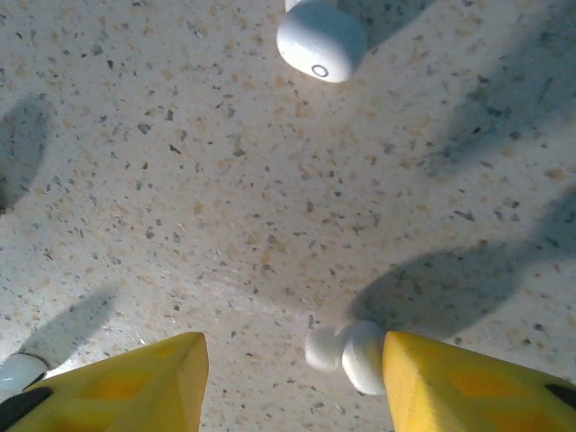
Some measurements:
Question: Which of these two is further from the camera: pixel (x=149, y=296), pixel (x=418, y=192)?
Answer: pixel (x=149, y=296)

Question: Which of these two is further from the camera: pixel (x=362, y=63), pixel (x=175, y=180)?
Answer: pixel (x=175, y=180)

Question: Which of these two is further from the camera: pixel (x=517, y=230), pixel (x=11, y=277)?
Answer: pixel (x=11, y=277)

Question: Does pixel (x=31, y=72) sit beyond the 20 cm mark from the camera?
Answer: No.

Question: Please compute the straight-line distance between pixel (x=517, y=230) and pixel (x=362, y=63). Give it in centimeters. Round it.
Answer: 6

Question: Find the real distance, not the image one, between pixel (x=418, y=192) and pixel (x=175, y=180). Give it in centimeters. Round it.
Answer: 7

